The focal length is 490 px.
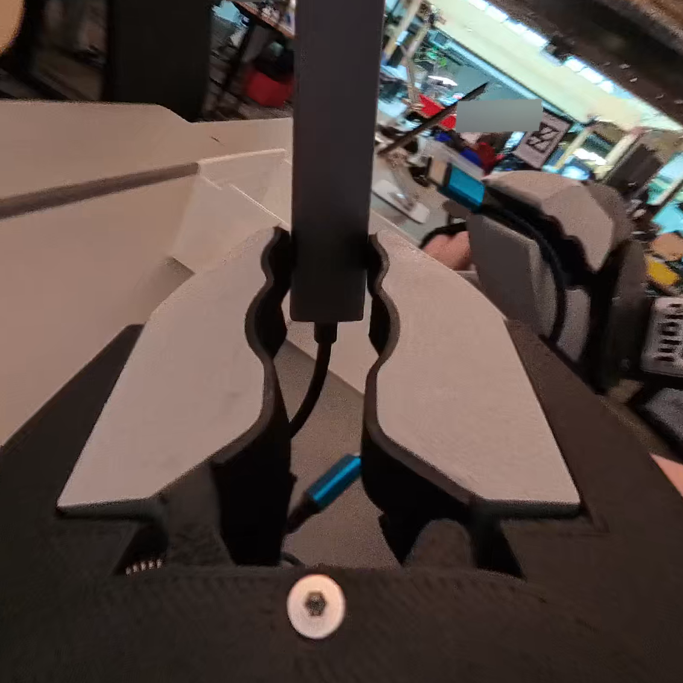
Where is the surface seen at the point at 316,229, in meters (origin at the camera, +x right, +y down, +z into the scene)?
(-0.007, -0.031, 0.127)

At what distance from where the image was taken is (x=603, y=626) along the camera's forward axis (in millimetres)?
58

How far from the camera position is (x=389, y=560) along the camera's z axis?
0.35 m

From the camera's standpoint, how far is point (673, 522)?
0.218 ft

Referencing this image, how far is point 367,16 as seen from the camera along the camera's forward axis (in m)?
0.10

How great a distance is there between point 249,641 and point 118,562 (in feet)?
0.07

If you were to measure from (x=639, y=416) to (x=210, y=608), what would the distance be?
0.96m

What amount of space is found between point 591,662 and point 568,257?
0.18m

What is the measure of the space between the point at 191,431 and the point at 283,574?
27 mm

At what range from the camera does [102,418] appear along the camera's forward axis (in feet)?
0.25

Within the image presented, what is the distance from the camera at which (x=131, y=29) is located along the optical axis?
2.621 ft

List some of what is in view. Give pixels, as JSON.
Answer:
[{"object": "bright blue metal shell", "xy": [331, 489]}]

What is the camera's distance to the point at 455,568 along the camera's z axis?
0.196 ft

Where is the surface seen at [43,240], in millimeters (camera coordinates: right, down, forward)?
(-241, -85, 377)

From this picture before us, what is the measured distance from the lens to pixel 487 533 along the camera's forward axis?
6.7 centimetres
